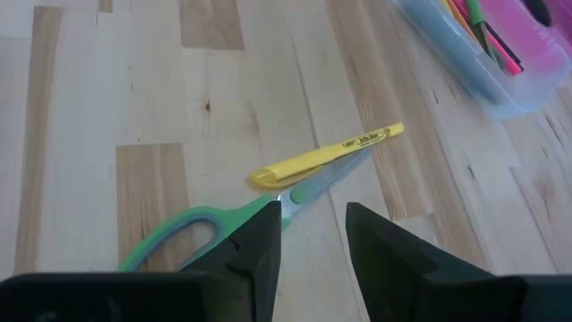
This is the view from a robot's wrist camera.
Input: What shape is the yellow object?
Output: long and thin
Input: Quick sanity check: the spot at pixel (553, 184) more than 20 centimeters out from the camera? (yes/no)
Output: yes
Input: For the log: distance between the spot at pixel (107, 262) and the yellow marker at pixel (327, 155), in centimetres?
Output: 14.8 centimeters
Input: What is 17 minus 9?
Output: 8
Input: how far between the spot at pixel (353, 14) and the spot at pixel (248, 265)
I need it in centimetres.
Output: 28.7 centimeters
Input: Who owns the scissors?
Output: I can't tell who owns them from the photo.
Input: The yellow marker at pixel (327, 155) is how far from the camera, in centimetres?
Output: 21.1 centimeters
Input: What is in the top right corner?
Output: a plastic container with colourful items
